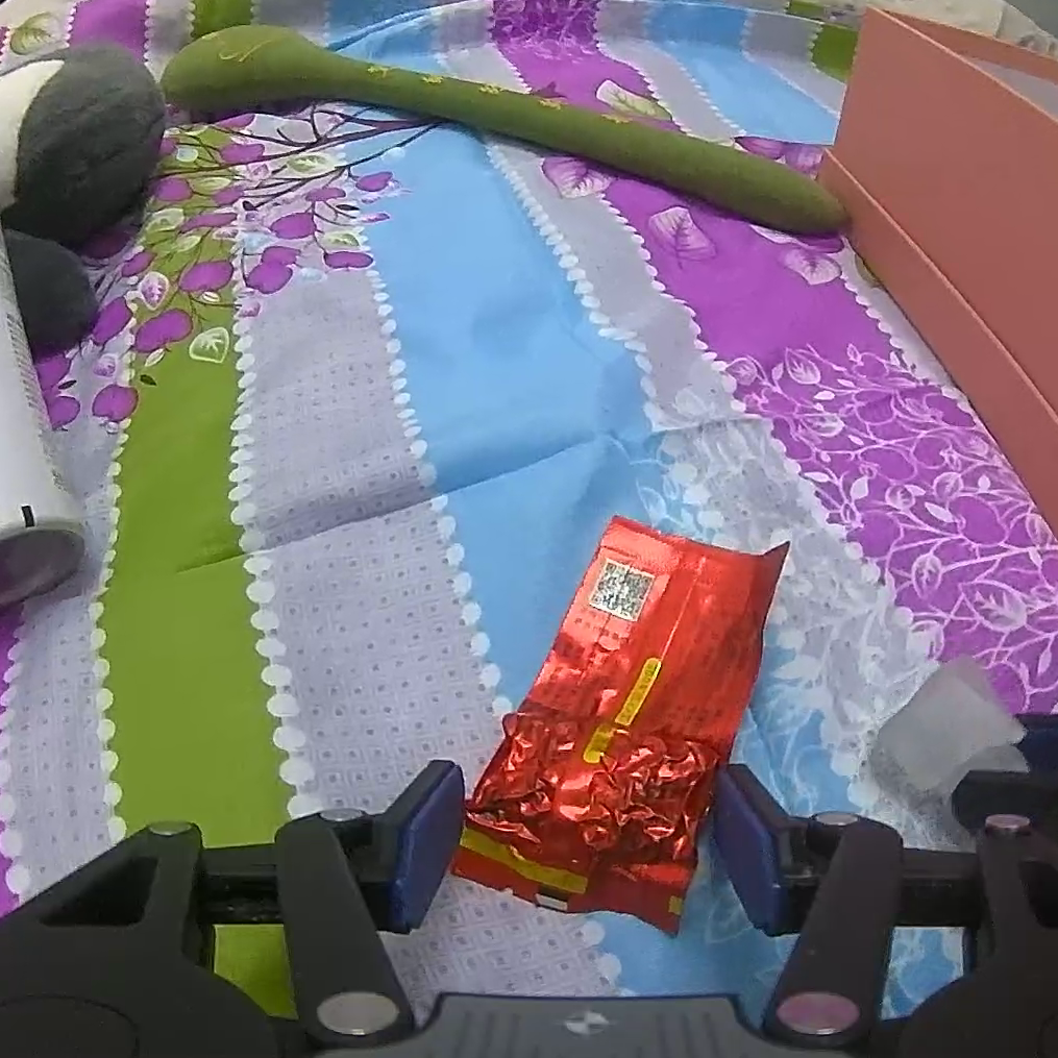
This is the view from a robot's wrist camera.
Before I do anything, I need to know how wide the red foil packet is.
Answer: About 0.044 metres.
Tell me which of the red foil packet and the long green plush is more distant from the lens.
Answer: I'd go with the long green plush.
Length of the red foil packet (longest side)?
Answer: 0.090 metres, roughly.
